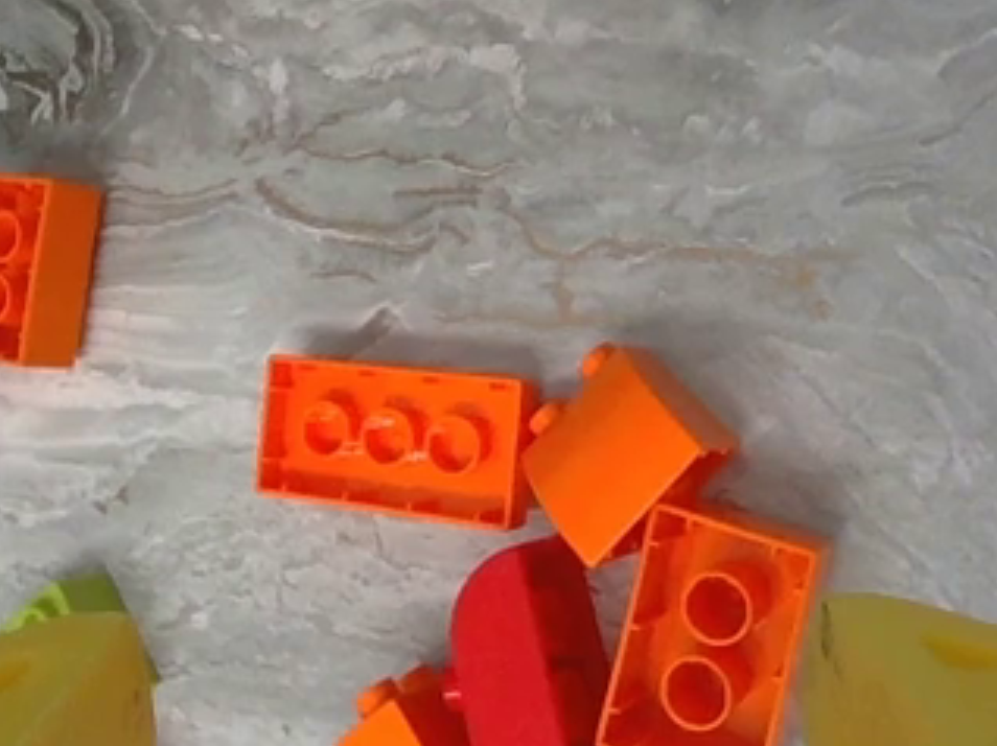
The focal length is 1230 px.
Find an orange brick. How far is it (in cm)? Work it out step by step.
Position in the image: (20, 267)
Opposite edges: (4, 362), (32, 176)
Size in pixels = sqrt((32 - 4)**2 + (362 - 176)**2) = 188 px
True size ~ 4.8 cm
Depth = focal length * true size / size in pixels = 1230 * 4.8 / 188 = 31.4 cm
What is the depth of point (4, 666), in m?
0.081
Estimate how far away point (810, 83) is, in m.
0.253
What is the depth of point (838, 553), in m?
0.237
